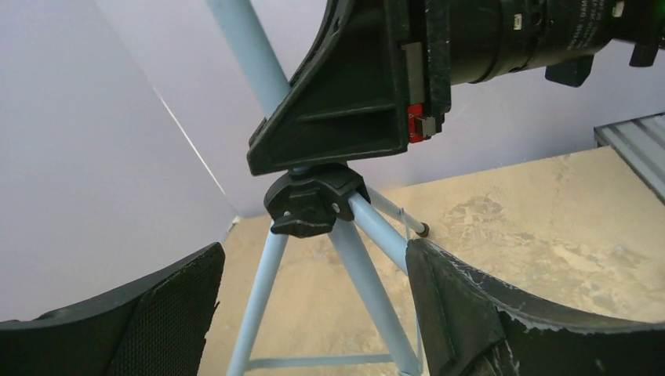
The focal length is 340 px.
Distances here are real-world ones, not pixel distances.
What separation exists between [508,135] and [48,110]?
0.720 metres

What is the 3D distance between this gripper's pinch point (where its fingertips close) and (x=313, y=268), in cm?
39.0

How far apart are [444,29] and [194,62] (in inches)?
23.26

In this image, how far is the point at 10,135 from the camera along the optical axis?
1.488 ft

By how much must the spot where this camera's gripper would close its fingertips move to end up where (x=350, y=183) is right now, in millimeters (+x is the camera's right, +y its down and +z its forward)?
(15, -29, 25)

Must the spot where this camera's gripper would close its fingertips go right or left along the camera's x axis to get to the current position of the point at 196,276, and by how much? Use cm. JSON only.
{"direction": "left", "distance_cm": 4.1}

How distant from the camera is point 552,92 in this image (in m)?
0.505

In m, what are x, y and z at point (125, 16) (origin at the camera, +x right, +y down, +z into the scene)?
(-0.383, -0.314, 0.600)

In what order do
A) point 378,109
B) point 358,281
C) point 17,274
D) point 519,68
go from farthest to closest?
point 17,274, point 358,281, point 519,68, point 378,109

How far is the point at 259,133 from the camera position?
0.172m

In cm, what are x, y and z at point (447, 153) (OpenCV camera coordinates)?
(19.6, -6.8, 60.0)

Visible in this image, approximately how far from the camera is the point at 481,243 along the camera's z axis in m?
0.435

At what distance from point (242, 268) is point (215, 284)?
0.493 m

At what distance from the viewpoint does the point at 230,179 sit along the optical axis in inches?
29.94

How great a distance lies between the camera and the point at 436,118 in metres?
0.159

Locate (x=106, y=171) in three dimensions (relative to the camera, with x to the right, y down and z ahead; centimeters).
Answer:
(-38.6, -3.4, 55.7)

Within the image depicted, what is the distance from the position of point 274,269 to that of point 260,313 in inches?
1.49

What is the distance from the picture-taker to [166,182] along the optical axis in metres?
0.658

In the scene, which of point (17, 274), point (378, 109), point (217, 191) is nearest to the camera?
point (378, 109)

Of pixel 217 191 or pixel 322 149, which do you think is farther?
pixel 217 191

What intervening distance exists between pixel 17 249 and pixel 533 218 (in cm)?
67.4

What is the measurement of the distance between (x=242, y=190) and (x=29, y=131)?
0.378m

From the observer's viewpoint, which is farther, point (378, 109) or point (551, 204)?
point (551, 204)

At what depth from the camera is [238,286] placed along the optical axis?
56.3cm

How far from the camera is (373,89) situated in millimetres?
161

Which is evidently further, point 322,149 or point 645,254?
point 645,254

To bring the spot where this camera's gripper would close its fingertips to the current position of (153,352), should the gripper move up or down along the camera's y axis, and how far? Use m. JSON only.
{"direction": "down", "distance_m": 0.017}
